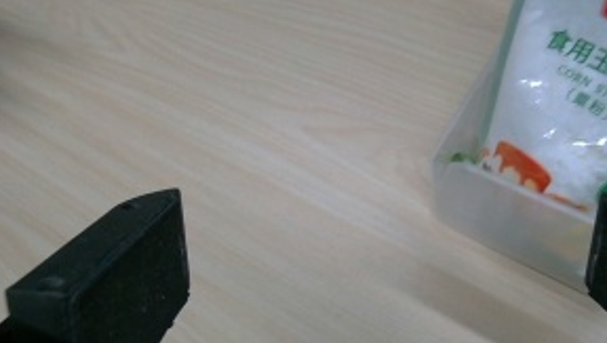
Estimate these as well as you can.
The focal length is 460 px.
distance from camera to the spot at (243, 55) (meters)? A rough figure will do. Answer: about 0.41 meters
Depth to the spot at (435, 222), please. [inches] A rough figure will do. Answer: about 12 inches
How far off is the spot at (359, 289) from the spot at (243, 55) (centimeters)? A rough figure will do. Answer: about 24 centimeters
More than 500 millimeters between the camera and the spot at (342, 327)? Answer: no
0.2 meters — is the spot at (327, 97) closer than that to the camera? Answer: no
